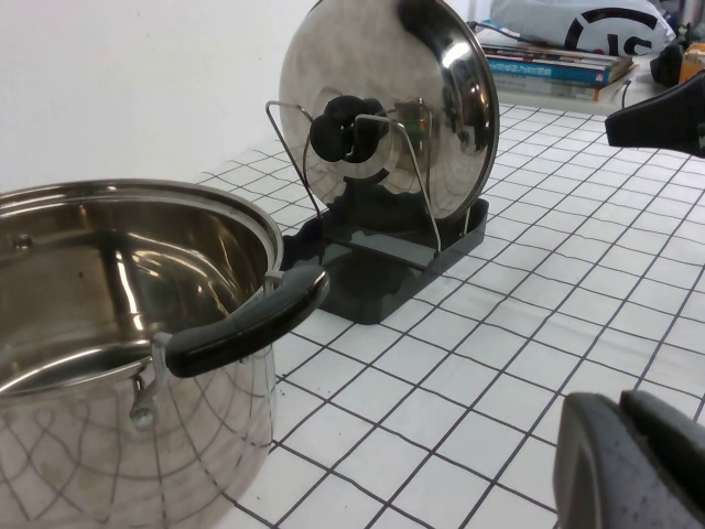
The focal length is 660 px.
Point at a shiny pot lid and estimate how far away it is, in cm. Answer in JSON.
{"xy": [410, 63], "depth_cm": 49.7}
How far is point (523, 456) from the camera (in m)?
0.400
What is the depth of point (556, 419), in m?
0.429
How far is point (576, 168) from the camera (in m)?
0.846
